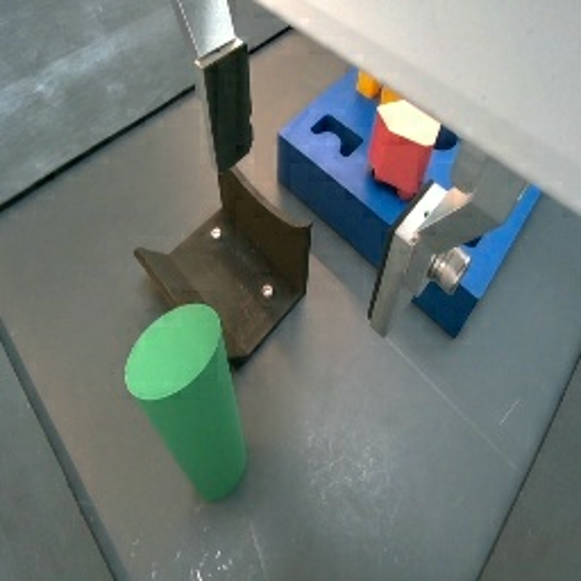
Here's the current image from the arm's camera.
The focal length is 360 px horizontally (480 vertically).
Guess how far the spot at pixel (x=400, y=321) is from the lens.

About 13.1 inches

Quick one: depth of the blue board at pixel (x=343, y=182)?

About 13.4 inches

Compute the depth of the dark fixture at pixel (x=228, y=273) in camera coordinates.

About 13.6 inches

